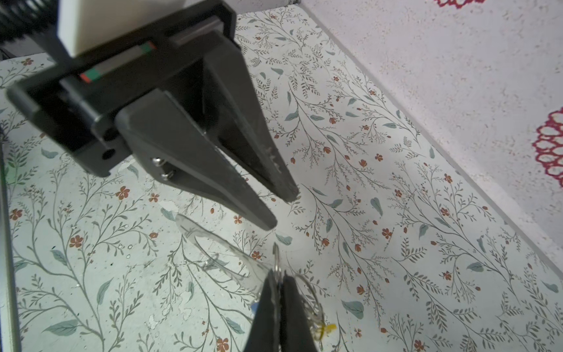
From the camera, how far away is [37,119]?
2.90 inches

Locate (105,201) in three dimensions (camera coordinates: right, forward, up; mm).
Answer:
(-260, 324, -34)

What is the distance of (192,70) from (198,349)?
30.1 cm

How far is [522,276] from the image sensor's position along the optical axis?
1.245 feet

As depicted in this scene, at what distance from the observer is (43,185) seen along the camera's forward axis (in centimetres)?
32.0

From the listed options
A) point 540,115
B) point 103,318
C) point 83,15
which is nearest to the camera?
point 83,15

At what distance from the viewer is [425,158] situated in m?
0.457

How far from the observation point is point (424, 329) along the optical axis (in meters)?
0.322

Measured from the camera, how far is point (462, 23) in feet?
1.278

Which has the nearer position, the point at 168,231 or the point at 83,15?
the point at 83,15

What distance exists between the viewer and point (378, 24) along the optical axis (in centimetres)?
51.4

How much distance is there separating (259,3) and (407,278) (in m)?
0.756

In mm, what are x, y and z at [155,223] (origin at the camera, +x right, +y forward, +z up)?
(-183, 323, -64)

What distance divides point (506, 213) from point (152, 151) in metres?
0.627

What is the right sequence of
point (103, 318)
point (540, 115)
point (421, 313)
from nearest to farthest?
point (103, 318) < point (421, 313) < point (540, 115)

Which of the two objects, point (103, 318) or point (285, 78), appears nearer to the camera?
point (103, 318)

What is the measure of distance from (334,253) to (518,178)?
0.395m

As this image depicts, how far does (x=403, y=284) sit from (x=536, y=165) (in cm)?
32.4

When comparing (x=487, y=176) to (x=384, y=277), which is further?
(x=487, y=176)

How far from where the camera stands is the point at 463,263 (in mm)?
373

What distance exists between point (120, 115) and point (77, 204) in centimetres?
33.8

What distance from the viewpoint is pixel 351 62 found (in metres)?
0.561

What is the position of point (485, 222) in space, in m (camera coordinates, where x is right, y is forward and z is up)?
(0.381, 0.414, -0.081)
